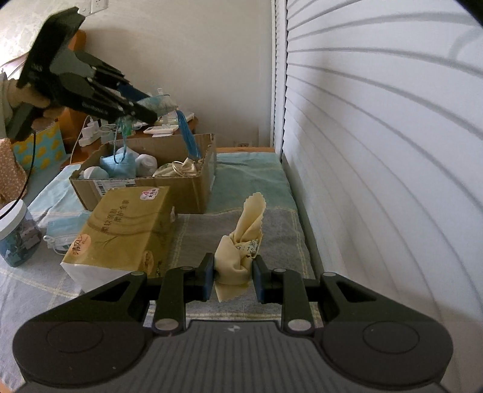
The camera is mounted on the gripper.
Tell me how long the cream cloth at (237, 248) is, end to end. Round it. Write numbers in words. Three inches
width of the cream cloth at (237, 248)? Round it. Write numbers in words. One inch
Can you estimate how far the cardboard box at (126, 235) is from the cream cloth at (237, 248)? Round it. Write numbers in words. Five inches
